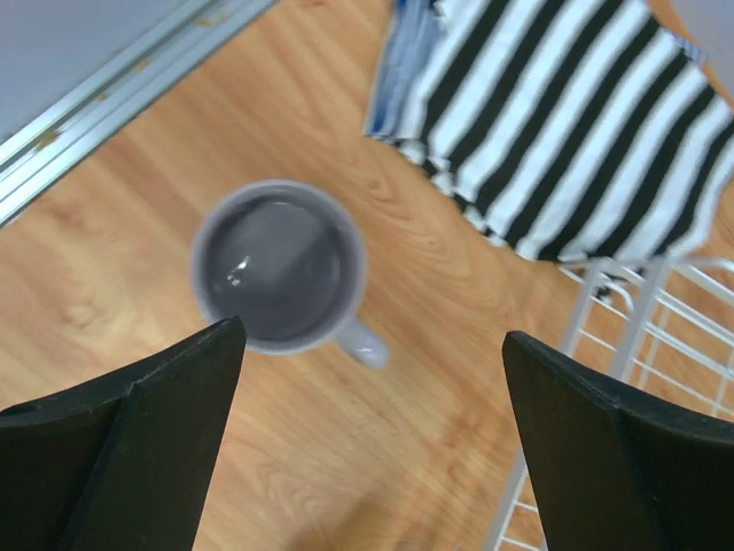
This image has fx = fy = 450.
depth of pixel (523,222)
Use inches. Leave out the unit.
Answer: 14
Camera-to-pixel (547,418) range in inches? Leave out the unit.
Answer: 4
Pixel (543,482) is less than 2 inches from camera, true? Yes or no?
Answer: no
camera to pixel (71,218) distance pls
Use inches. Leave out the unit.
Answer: 11
